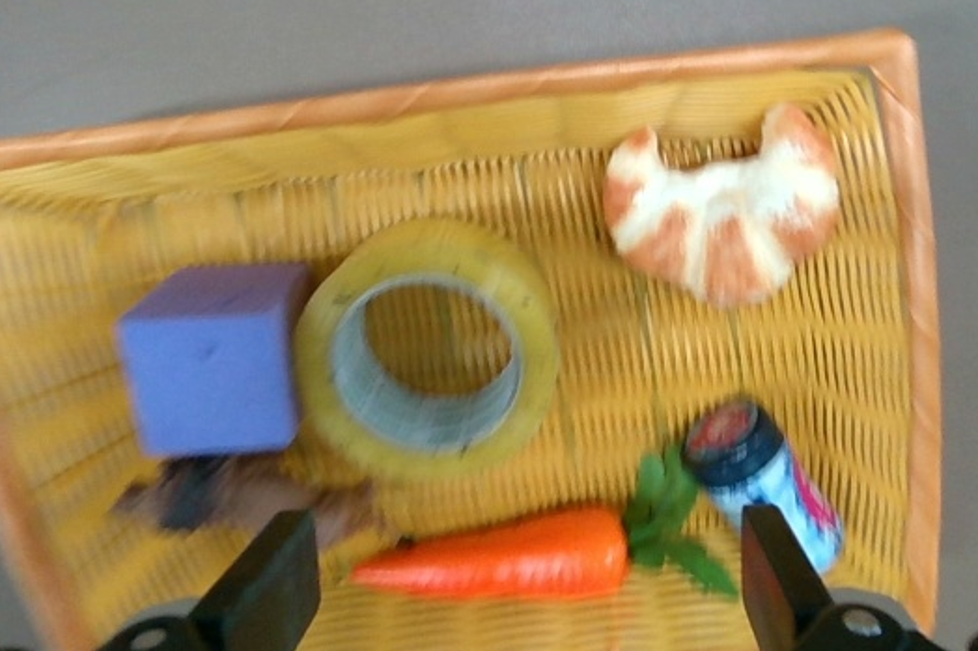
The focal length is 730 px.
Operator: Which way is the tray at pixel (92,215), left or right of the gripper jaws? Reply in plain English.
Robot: Confirmed: left.
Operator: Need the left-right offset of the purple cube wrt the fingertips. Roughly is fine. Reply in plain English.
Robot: Roughly 134 millimetres to the left.
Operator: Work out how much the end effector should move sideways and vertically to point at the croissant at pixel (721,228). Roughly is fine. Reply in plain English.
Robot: 70 millimetres to the right and 55 millimetres up to line up with the croissant at pixel (721,228).
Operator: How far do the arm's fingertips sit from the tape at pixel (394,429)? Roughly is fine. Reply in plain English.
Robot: Something like 178 millimetres.
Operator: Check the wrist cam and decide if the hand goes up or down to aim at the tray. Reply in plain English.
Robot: I'd say up.
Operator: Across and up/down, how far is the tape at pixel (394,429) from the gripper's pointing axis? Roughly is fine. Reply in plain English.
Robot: To line the gripper up with the tape at pixel (394,429) in its own frame, it should move 71 millimetres to the left and 38 millimetres down.
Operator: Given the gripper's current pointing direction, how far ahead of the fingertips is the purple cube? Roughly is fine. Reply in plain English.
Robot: Around 122 millimetres forward.
